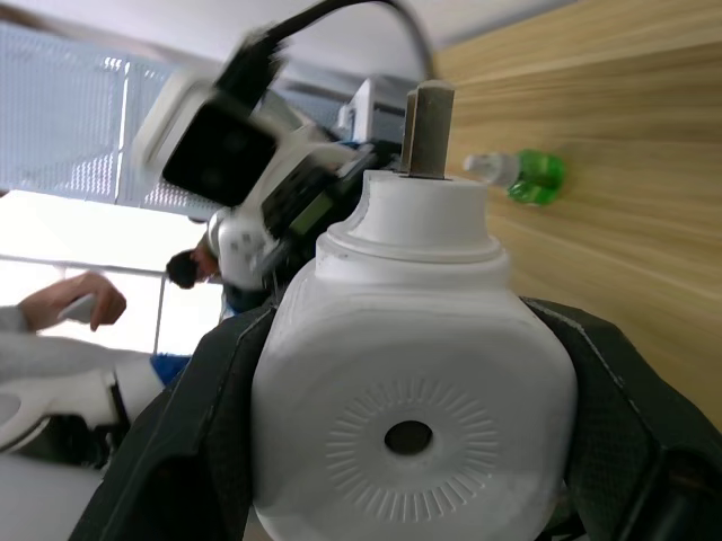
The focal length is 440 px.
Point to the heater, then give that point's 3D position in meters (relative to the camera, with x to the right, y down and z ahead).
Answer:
[408,384], at (0.008, 0.018, 0.072)

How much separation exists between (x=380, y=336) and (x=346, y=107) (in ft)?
3.493

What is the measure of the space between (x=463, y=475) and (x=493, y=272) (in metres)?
0.037

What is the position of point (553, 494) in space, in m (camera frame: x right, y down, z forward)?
(0.034, 0.039, 0.078)

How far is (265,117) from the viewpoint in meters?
0.179

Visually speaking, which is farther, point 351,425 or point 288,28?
point 288,28

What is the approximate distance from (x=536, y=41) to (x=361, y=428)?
501 mm

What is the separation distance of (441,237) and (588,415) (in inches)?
1.49

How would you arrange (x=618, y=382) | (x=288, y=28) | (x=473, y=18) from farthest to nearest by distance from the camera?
(x=473, y=18)
(x=288, y=28)
(x=618, y=382)

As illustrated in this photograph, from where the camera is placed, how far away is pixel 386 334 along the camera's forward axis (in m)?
0.069

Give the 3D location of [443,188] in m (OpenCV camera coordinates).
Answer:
(0.013, -0.014, 0.072)

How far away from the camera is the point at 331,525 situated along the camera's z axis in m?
0.078

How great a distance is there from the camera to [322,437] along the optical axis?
73 millimetres

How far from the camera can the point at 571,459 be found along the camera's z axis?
77 millimetres

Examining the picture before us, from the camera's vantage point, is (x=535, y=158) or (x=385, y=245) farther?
(x=535, y=158)

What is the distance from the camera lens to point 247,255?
0.275m

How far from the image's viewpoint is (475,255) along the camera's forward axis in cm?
7.5

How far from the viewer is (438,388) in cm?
7.2
